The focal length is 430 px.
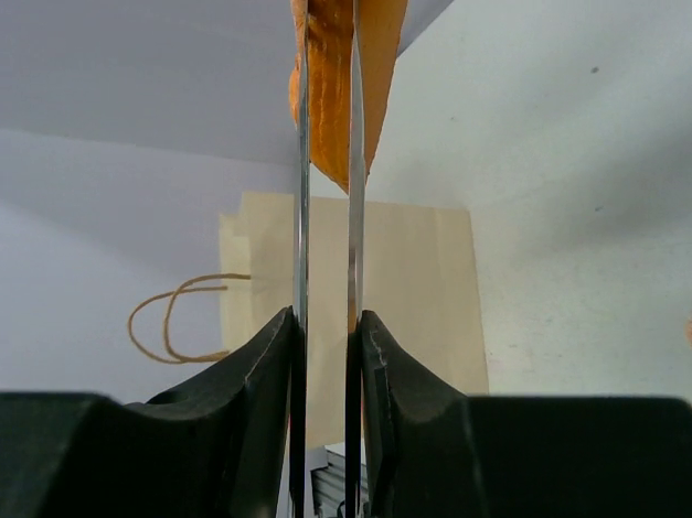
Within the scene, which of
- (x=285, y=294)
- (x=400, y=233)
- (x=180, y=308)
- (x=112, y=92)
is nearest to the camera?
(x=285, y=294)

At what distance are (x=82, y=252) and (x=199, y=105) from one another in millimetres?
373

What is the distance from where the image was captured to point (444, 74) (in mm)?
635

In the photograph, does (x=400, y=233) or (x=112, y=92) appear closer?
(x=400, y=233)

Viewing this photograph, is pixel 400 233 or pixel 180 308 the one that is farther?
pixel 180 308

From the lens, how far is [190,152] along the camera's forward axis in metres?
1.00

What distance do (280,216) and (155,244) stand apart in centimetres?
59.2

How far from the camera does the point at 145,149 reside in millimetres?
951

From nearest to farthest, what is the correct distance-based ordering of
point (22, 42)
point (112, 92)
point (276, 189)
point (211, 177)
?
point (22, 42) → point (112, 92) → point (211, 177) → point (276, 189)

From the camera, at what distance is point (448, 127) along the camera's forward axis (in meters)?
0.62

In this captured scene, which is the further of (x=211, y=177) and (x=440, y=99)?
(x=211, y=177)

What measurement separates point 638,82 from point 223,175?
0.84m

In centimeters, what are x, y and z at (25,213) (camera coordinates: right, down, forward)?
(-61.1, -8.7, 82.1)

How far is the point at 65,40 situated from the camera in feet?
2.10

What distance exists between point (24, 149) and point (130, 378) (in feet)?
1.62

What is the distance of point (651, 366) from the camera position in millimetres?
382

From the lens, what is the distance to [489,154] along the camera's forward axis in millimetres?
555

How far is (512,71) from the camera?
525 millimetres

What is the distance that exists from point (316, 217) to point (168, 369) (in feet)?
1.99

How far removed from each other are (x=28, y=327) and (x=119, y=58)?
1.670 feet

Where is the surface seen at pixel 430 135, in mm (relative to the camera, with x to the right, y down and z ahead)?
(129, -188, 658)

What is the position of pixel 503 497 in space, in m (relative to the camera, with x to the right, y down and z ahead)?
(0.011, 0.016, 0.029)

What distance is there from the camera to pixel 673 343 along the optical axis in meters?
0.37
